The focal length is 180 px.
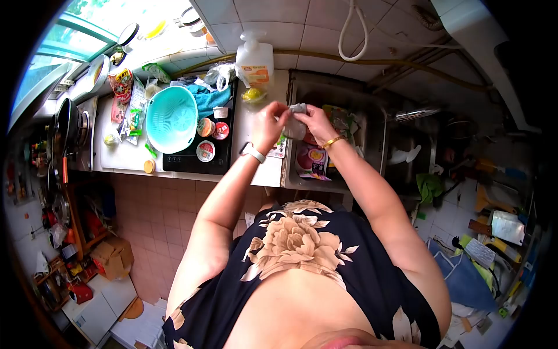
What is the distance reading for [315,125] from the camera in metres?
0.41

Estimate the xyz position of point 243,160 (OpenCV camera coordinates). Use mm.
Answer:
(-75, -55, 398)

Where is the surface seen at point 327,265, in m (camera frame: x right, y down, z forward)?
(0.073, 0.117, 0.232)

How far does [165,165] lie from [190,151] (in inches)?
6.03

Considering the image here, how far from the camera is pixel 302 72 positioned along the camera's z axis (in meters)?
0.57

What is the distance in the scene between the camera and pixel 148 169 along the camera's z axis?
0.61 metres

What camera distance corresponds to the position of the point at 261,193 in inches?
57.95

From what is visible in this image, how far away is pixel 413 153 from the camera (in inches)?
21.89

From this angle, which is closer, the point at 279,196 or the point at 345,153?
the point at 345,153

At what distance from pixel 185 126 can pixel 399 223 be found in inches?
27.70

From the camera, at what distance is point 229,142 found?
57.6 cm

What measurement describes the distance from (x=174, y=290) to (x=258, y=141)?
34.9 centimetres

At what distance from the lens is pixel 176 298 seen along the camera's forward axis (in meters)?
0.19

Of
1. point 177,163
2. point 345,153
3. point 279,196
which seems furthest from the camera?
point 279,196

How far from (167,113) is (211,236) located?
51.3cm

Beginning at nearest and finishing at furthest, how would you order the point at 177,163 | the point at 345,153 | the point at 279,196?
the point at 345,153 → the point at 177,163 → the point at 279,196

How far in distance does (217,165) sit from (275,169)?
20.9 centimetres

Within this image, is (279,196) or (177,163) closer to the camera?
(177,163)

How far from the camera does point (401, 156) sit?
23.50 inches

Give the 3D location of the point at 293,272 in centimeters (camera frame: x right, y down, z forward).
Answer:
(2.5, 13.0, 24.1)

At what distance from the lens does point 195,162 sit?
0.60 metres

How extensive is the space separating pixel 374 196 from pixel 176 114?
0.69 metres
